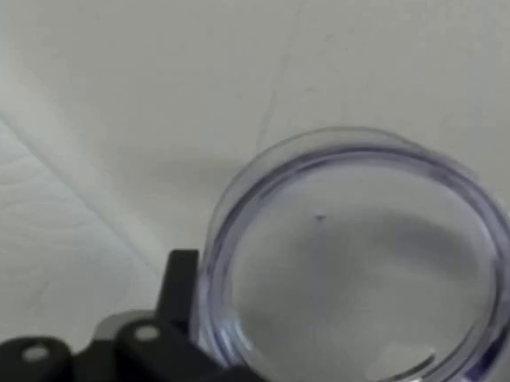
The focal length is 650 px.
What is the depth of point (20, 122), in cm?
19.8
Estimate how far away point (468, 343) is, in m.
0.172
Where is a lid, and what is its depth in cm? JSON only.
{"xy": [366, 264], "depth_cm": 20.0}
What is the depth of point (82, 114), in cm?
19.5
